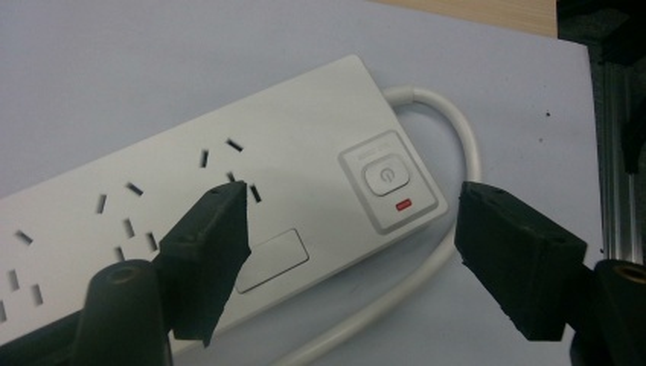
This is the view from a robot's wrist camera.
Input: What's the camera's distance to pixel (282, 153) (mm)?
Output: 140
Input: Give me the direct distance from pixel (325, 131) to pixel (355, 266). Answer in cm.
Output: 6.2
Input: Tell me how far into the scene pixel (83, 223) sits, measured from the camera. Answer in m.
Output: 0.129
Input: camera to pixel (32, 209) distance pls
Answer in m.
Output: 0.130
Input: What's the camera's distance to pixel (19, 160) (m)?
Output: 0.162
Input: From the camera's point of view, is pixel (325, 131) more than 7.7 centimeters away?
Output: Yes
